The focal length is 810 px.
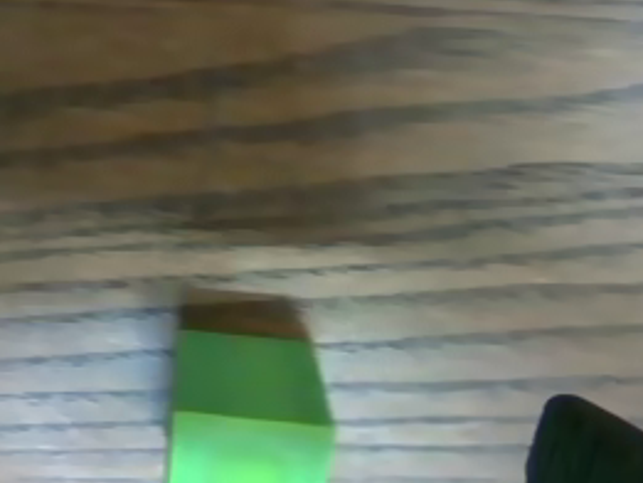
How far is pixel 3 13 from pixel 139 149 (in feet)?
0.106

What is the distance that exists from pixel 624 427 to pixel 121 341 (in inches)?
3.48

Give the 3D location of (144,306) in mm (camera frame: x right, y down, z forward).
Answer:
(-33, 12, 149)

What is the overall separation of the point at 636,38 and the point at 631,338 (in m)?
0.056

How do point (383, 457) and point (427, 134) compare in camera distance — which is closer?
point (427, 134)

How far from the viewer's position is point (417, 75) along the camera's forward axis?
138 mm

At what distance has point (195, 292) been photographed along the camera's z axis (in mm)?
149

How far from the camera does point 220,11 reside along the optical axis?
0.423 feet

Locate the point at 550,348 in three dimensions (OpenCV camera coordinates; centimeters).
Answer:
(4.1, 1.9, 16.4)

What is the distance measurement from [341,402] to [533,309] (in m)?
0.039

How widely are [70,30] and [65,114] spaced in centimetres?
1.4

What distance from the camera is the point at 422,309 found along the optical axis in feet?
0.514

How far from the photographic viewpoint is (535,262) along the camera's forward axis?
0.156 meters

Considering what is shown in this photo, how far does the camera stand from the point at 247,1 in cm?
12.9

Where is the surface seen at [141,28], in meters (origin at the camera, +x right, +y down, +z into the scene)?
(-0.029, -0.035, 0.128)

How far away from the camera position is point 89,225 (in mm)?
141

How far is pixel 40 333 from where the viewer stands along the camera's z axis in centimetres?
14.8

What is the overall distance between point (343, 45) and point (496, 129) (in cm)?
3.0

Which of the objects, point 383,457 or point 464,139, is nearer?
point 464,139

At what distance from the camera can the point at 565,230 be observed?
15.4cm
